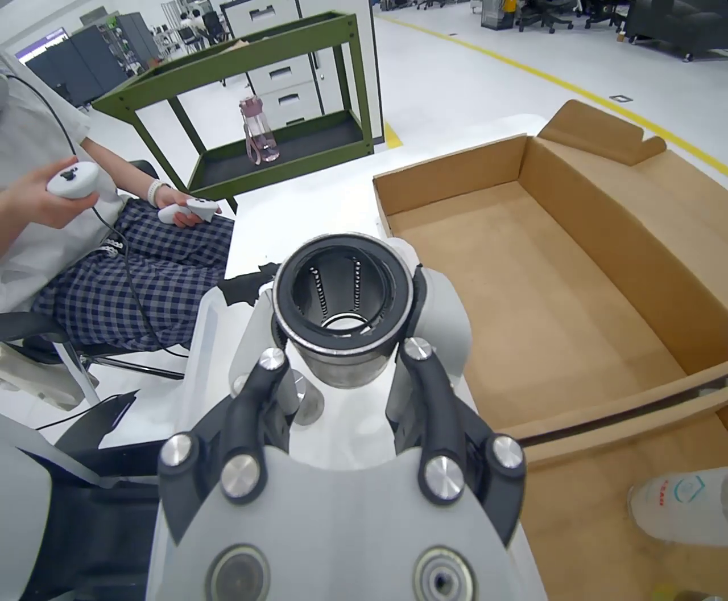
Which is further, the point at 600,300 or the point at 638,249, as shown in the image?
the point at 600,300

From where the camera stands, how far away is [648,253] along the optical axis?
22.1 cm

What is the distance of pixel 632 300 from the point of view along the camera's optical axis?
0.244 meters

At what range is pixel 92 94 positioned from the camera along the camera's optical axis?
4.131 meters

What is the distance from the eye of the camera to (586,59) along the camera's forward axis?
2230 mm

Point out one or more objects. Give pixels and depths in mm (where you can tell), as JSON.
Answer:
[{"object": "metal cylinder", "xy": [341, 301]}, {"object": "tray", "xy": [204, 334], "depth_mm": 233}, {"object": "bottle", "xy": [677, 500]}]

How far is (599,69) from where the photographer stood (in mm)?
2053

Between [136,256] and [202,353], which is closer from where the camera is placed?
[202,353]

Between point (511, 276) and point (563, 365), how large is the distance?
0.105m

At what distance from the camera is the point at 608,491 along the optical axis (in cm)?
17.5

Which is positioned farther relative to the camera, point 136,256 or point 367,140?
point 367,140

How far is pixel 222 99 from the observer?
3274mm

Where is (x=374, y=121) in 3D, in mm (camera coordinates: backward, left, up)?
(-1798, -130, 1119)

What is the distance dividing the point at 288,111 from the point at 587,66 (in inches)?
103.26

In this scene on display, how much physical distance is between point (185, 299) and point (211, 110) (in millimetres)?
3522

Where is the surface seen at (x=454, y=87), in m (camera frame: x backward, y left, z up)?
(-2.255, -0.861, 1.729)

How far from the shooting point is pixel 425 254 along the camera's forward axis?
34.7 cm

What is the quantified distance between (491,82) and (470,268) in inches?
108.31
